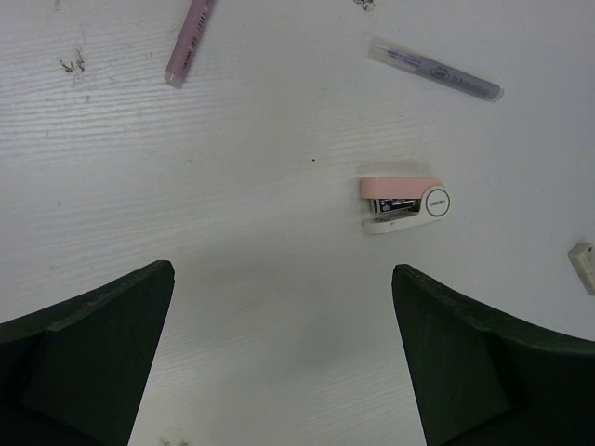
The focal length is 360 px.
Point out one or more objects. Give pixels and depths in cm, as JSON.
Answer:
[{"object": "desk", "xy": [261, 233], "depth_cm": 26.3}]

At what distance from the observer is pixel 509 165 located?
31.0 cm

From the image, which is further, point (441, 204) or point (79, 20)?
point (441, 204)

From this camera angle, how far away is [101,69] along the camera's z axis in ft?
0.74

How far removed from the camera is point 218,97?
0.24 meters

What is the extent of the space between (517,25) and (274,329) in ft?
1.03

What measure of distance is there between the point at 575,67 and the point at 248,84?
289 millimetres

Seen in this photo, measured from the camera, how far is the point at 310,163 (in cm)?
26.6

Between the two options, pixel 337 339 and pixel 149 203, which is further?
pixel 337 339

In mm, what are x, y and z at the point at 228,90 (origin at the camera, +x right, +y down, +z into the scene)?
(-45, -93, 245)

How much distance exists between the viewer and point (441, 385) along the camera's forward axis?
0.10 meters

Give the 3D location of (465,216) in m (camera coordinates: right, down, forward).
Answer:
(0.145, -0.010, 0.306)

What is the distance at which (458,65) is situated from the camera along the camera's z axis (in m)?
0.29

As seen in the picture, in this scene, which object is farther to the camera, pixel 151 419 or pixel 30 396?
pixel 151 419

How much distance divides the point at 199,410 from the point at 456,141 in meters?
0.29

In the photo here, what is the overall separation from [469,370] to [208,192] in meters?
0.20

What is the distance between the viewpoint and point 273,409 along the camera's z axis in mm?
283

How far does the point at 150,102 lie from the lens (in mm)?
234
